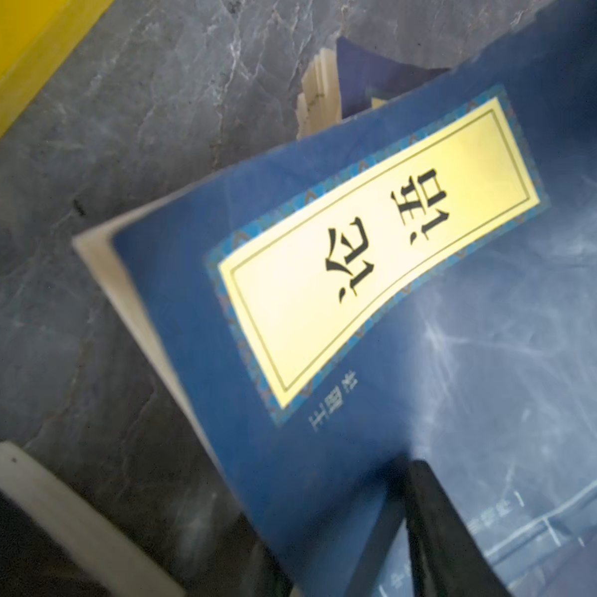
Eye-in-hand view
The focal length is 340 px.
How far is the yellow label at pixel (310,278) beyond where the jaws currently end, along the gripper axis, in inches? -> Around 0.3 in to go.
